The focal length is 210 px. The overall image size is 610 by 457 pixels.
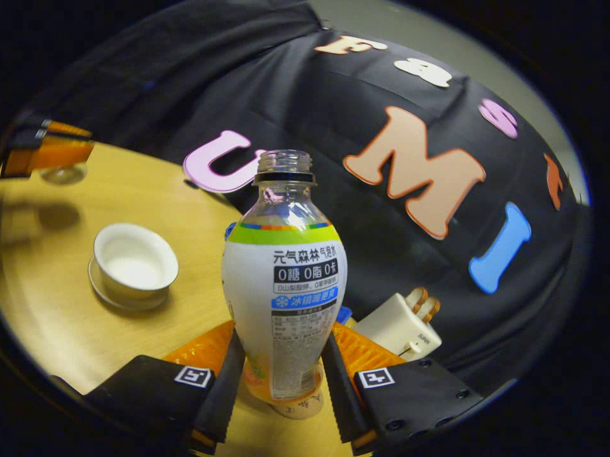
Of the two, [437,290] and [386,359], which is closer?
[386,359]

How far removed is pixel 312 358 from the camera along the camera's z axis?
0.311 ft

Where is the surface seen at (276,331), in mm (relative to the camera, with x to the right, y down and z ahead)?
(-12, 52, 80)

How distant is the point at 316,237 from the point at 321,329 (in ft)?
0.168

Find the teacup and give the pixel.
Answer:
(135, 263)

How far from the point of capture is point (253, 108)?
76.7 cm

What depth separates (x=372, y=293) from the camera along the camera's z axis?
60.3cm

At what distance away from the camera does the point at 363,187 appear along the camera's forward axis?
2.028ft

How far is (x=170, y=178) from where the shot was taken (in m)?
0.580

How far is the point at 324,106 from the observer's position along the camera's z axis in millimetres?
657

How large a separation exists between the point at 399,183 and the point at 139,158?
0.934 meters

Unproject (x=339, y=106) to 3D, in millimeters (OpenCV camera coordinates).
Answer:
(141, -520, 636)

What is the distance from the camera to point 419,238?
1.826 feet

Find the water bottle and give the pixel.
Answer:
(283, 285)

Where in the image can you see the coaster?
[300,406]

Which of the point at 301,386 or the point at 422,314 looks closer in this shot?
the point at 301,386

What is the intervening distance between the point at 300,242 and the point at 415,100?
2.706 feet

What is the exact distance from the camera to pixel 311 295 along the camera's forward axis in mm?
79

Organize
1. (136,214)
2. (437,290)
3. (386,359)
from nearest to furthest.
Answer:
(386,359), (136,214), (437,290)

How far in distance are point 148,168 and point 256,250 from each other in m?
0.741
